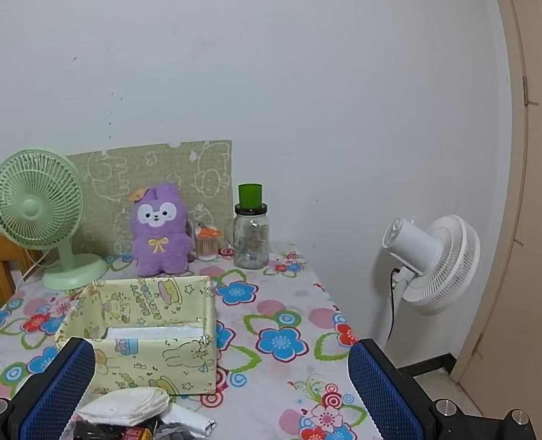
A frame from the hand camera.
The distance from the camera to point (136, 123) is 675 mm.
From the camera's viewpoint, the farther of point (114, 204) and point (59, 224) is point (114, 204).
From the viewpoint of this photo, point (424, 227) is 946 mm away.
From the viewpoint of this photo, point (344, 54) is 734 mm away.
